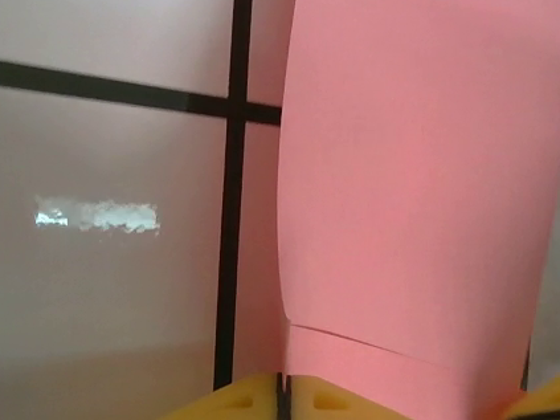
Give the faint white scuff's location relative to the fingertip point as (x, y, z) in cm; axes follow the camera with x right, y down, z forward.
(-3.6, -3.4, -1.1)

